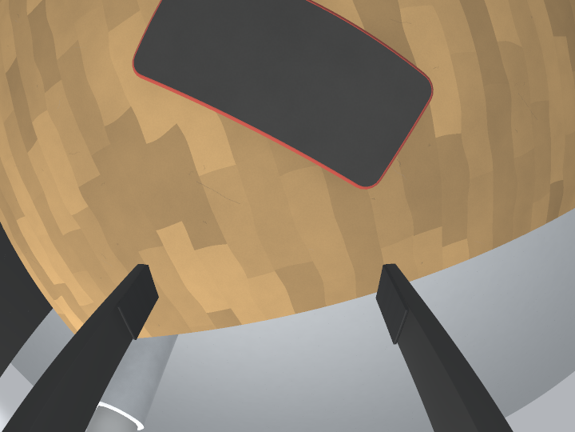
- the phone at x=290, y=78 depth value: 4.5 inches
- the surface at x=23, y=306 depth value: 11.1 inches
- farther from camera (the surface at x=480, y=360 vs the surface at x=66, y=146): The surface at x=480, y=360
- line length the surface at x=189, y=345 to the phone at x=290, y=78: 56.1 inches
